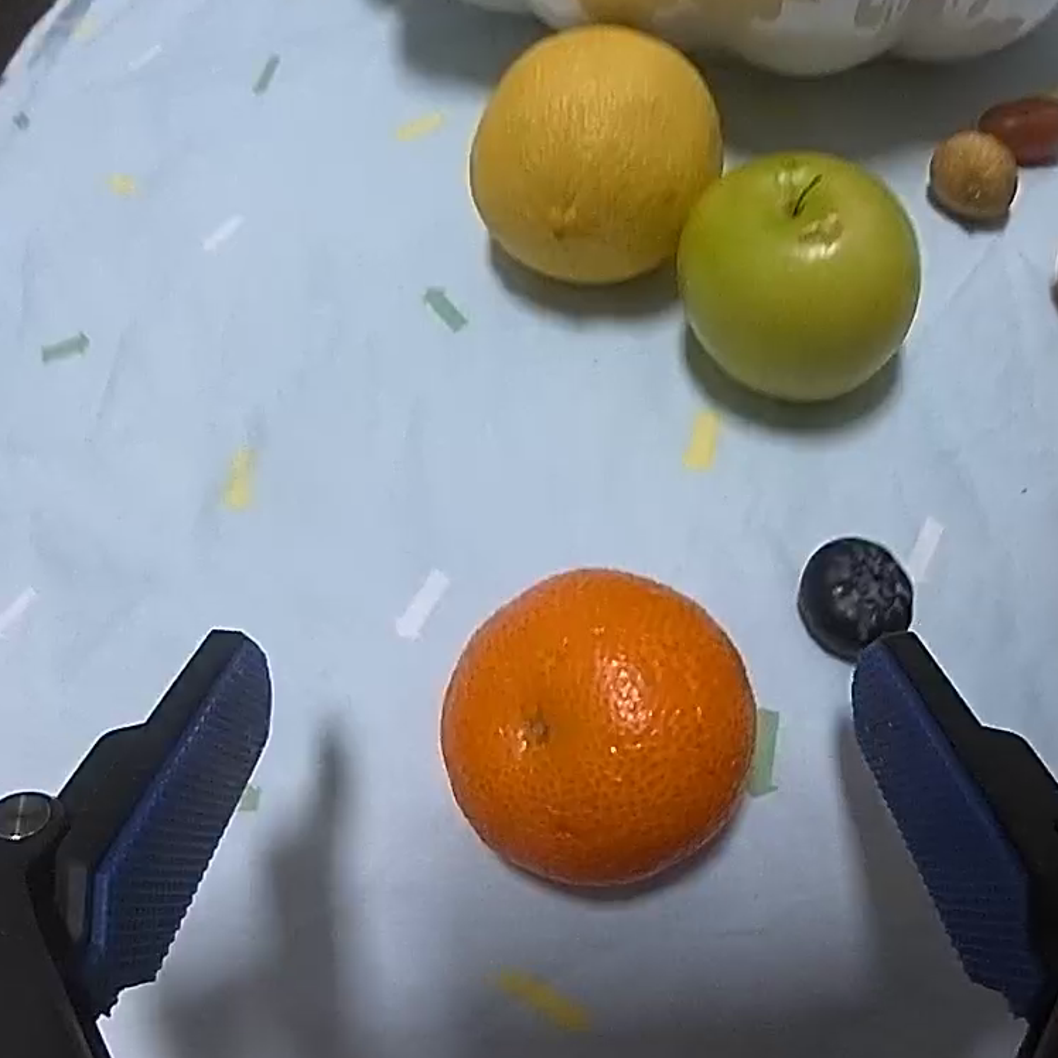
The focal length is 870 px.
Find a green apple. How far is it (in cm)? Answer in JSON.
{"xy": [799, 262], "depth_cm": 14.7}
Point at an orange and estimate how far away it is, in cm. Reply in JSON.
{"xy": [596, 709], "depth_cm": 10.9}
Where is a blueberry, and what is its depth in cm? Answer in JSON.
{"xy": [855, 594], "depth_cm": 13.9}
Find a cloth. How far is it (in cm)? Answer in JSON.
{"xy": [218, 358], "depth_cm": 19.4}
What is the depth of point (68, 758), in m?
0.14
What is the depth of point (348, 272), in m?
0.20
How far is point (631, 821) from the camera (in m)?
0.10
